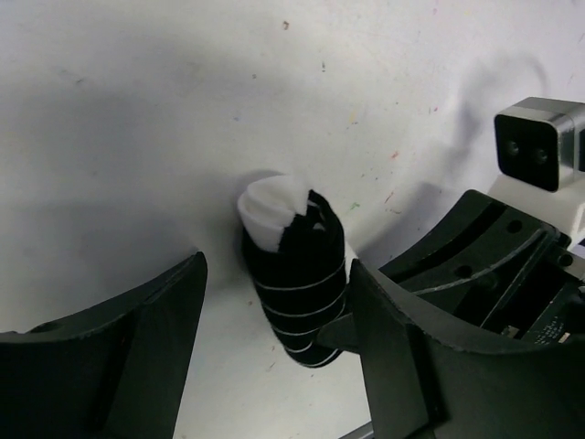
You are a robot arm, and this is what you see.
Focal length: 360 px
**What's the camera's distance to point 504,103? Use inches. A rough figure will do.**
11 in

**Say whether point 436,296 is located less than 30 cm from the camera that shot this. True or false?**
True

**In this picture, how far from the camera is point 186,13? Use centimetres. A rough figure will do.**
11 cm

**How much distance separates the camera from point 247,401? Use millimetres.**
212 mm

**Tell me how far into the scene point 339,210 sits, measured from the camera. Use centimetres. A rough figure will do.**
20 cm

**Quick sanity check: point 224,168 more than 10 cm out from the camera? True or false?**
True

